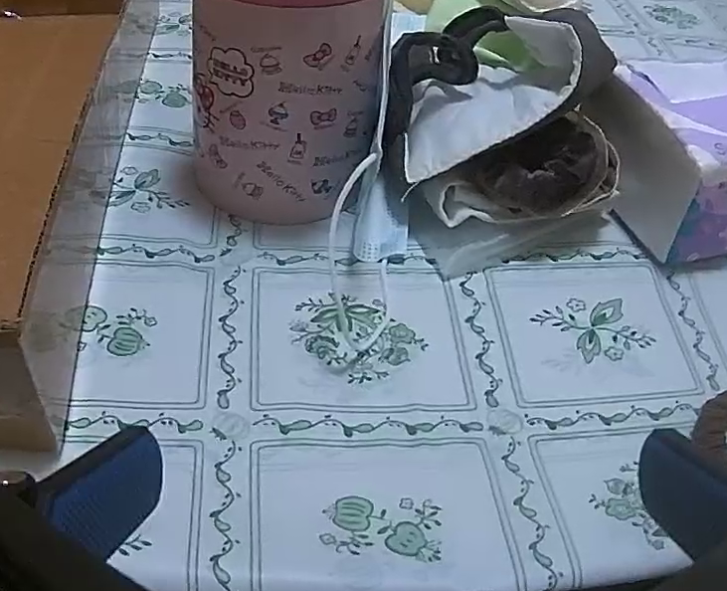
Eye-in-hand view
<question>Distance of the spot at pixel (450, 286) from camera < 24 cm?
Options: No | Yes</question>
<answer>No</answer>
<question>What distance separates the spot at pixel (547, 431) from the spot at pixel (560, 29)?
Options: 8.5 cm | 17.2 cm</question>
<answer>17.2 cm</answer>
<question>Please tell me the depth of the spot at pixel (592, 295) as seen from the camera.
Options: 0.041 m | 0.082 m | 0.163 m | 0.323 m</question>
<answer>0.323 m</answer>
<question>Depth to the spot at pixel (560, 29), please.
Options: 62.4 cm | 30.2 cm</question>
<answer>30.2 cm</answer>
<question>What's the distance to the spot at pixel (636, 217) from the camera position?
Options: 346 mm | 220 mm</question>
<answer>346 mm</answer>
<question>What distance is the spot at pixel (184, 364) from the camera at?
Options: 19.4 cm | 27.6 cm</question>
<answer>27.6 cm</answer>
